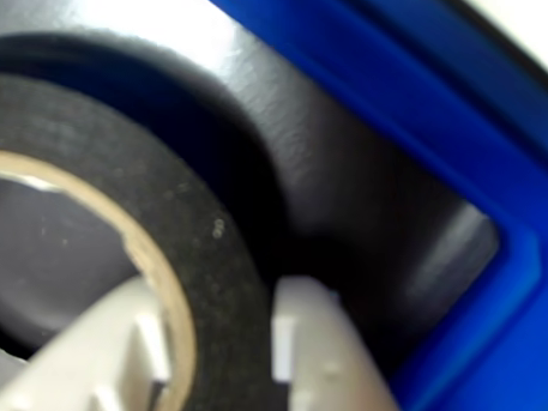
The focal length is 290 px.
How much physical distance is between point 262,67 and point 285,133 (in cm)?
2.5

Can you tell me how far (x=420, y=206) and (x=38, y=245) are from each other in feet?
0.52

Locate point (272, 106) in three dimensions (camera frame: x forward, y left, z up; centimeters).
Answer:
(11.5, 0.1, 3.7)

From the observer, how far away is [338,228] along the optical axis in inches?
4.94

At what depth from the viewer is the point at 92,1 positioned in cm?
10.1

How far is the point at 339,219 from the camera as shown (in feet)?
0.41

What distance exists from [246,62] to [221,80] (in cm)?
1.1

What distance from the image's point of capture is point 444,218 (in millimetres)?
129

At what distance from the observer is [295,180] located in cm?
12.1

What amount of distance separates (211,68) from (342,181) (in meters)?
0.07

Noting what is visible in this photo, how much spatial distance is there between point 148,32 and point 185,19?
0.048 feet

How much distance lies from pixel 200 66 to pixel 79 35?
46mm

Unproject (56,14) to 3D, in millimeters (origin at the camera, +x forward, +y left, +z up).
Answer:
(101, 80, 71)

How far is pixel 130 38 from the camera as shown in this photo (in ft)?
0.34

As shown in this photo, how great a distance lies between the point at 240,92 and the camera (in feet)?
0.37

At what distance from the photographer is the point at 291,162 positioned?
0.12m

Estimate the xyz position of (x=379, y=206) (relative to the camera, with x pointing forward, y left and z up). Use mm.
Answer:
(126, -41, -1)

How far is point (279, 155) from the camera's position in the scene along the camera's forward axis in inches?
4.66
